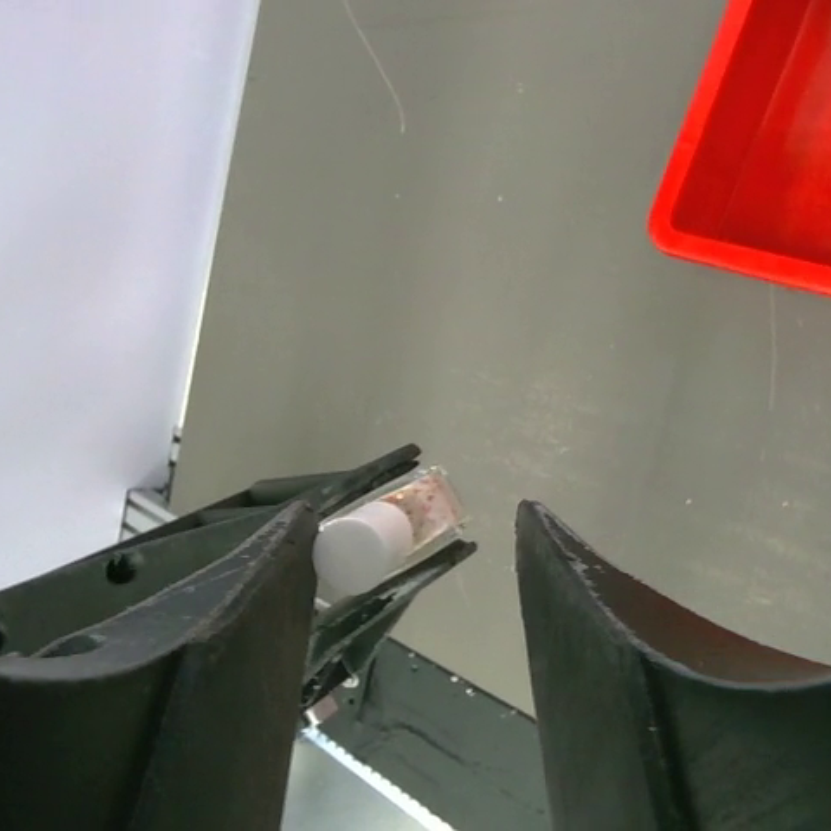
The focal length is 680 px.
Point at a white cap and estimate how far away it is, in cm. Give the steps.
Position in the image: (362, 546)
Edge pixels: (349, 515), (378, 582)
Size in the image = sqrt((378 - 349)**2 + (582 - 515)**2) = 73 px
Real size ~ 1.6 cm
Depth = focal length * real size / size in the image = 680 * 1.6 / 73 = 14.9 cm
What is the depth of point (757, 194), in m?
0.424
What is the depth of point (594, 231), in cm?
49.0
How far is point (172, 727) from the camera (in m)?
0.062
